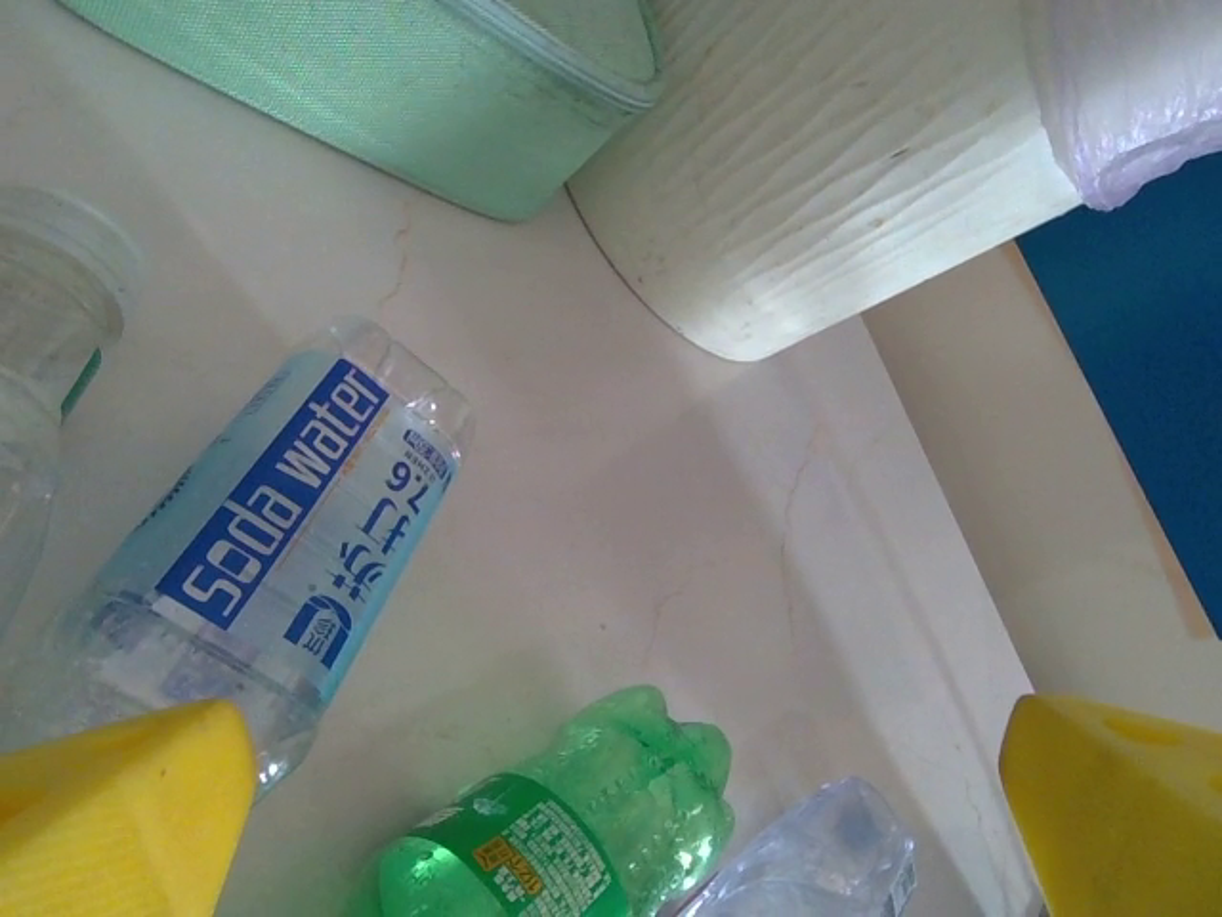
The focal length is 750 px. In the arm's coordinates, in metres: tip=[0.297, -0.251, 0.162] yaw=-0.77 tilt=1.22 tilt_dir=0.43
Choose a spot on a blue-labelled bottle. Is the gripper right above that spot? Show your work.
Blue-labelled bottle: at (243, 593)
Spot straight below the gripper: (206, 854)
Offset right in the image ≈ -0.026 m (as if seen from straight overhead; perspective puts the point's pixel right of the landing spot)
Offset up in the image ≈ 0.042 m
Image right, in the arm's axes = (cos(yaw), sin(yaw)) = (cos(-0.77), sin(-0.77)) = (0.718, -0.696)
Image up, in the arm's axes = (-sin(yaw), cos(yaw)) = (0.696, 0.718)
Move = offset right * image right + offset up * image up = -0.026 * (0.718, -0.696) + 0.042 * (0.696, 0.718) = (0.011, 0.048) m
New position = tip + move = (0.297, -0.251) + (0.011, 0.048) = (0.308, -0.203) m
Distance to move = sqrt(0.011^2 + 0.048^2) = 0.049 m
Lined up (within 0.02 m)? 0.049 >= 0.02, so no
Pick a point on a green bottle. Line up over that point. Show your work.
Green bottle: at (608, 822)
Spot straight below the gripper: (206, 854)
Offset right in the image ≈ 0.080 m
Offset up in the image ≈ 0.009 m
Image right, in the arm's axes = (cos(yaw), sin(yaw)) = (cos(-0.77), sin(-0.77)) = (0.718, -0.696)
Image up, in the arm's axes = (-sin(yaw), cos(yaw)) = (0.696, 0.718)
Move = offset right * image right + offset up * image up = 0.080 * (0.718, -0.696) + 0.009 * (0.696, 0.718) = (0.064, -0.049) m
New position = tip + move = (0.297, -0.251) + (0.064, -0.049) = (0.361, -0.300) m
Distance to move = sqrt(0.064^2 + (-0.049)^2) = 0.081 m
Lined up already (within 0.02 m)? 0.081 >= 0.02, so no
